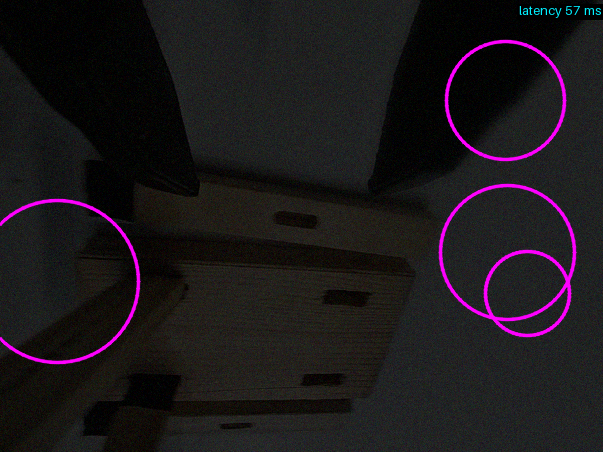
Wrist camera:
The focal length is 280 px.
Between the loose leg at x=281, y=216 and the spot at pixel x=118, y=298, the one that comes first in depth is the spot at pixel x=118, y=298.
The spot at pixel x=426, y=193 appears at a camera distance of 21.4 centimetres.
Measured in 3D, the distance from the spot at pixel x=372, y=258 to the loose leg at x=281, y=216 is 7.6 centimetres.
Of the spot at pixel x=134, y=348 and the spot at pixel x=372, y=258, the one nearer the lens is the spot at pixel x=134, y=348.
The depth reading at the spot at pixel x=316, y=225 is 18.8 centimetres.
